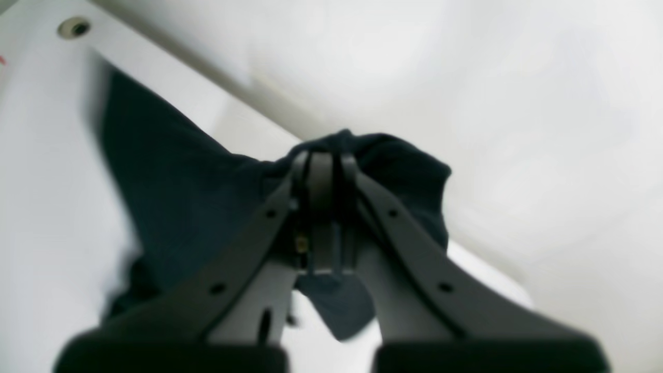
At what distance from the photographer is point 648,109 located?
1.125 feet

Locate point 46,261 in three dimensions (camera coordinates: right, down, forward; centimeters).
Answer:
(-41.6, 10.9, 40.6)

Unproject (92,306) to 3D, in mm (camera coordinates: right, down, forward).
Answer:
(-340, 171, 399)

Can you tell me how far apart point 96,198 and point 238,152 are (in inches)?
9.44

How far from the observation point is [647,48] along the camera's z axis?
30.9 centimetres

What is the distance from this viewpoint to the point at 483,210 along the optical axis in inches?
22.75

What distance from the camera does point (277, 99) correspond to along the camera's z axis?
0.627m

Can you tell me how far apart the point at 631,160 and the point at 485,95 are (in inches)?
8.57

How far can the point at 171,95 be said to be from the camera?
1.910 ft

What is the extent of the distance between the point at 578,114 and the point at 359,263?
1.482 feet

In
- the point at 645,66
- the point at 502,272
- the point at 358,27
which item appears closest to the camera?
the point at 645,66

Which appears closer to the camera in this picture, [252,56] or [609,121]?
[609,121]

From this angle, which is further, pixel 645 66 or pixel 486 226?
pixel 486 226

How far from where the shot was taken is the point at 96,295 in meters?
0.405

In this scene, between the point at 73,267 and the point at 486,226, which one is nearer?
the point at 73,267

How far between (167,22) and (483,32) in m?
0.628

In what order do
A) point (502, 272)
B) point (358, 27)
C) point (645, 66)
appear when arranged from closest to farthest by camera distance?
point (645, 66)
point (358, 27)
point (502, 272)

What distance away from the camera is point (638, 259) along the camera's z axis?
1.605 feet

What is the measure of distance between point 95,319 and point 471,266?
65.8cm

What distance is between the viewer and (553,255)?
56.7 cm

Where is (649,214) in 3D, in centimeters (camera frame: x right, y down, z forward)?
(49.5, 4.3, 43.4)

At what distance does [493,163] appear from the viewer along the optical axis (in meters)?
0.497

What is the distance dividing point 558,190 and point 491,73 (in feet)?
0.786
